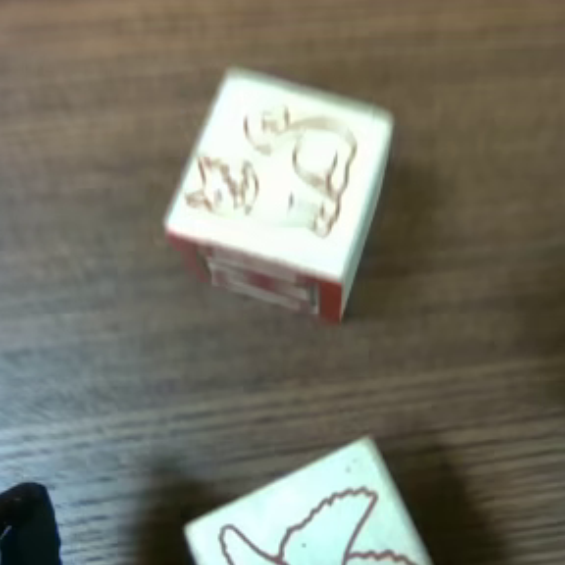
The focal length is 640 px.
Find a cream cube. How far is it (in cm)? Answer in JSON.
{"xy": [271, 212], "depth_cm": 10.1}
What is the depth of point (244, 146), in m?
0.10
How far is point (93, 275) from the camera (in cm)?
12.9
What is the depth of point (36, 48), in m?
0.14
